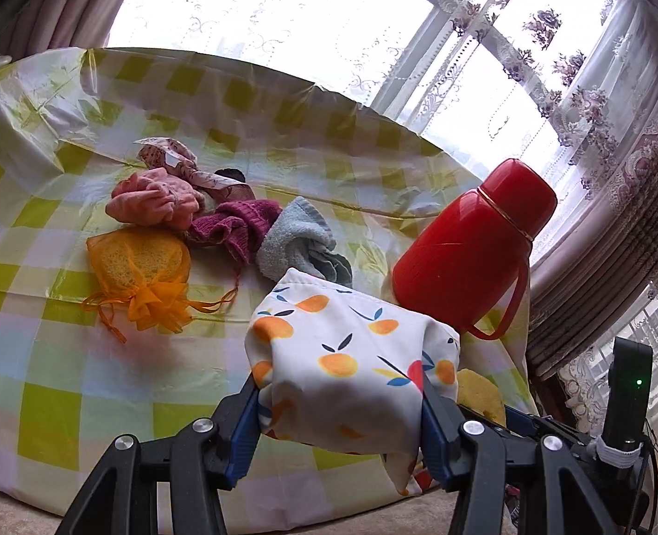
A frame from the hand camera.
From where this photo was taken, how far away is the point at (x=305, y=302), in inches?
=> 4.5 in
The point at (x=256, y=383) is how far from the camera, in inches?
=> 3.6 in
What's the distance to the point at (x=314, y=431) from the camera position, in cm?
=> 8.2 cm
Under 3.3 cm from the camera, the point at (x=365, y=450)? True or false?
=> false
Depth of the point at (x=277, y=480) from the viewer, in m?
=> 0.149 m
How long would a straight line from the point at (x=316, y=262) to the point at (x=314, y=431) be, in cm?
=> 21.9 cm
